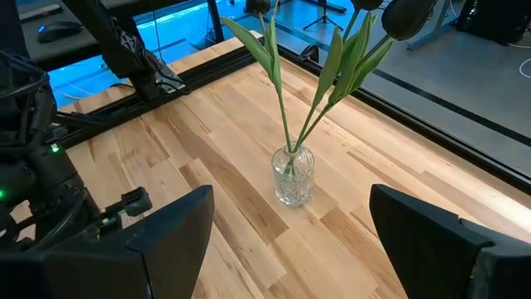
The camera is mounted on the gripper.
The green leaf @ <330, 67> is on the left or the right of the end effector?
Right
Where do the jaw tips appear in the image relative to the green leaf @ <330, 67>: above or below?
Below
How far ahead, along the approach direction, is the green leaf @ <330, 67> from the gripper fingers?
7.8in
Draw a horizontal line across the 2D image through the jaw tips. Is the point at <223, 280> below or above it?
Below
